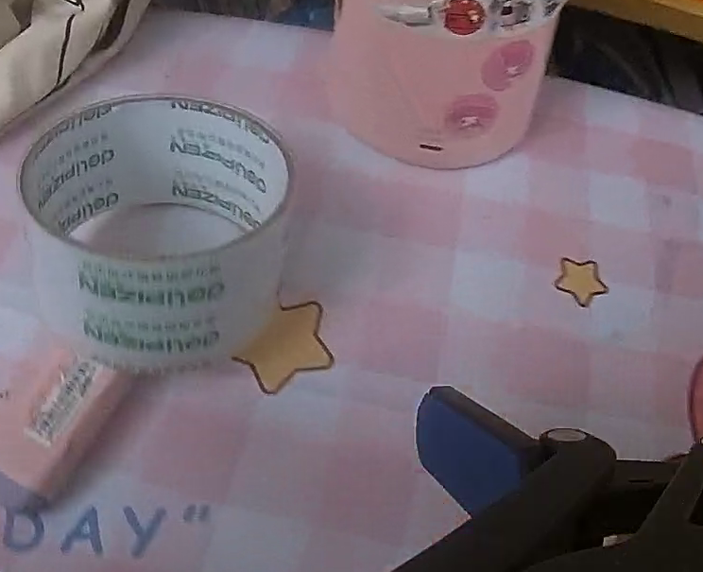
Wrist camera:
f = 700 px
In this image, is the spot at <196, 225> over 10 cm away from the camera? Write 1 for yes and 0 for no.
1
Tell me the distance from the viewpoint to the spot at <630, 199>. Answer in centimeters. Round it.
about 27 cm
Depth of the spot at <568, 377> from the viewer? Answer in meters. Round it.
about 0.23 m
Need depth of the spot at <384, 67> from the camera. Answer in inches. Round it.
about 9 in
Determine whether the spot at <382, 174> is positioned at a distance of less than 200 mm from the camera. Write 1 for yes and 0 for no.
0
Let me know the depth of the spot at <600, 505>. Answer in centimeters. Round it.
about 9 cm
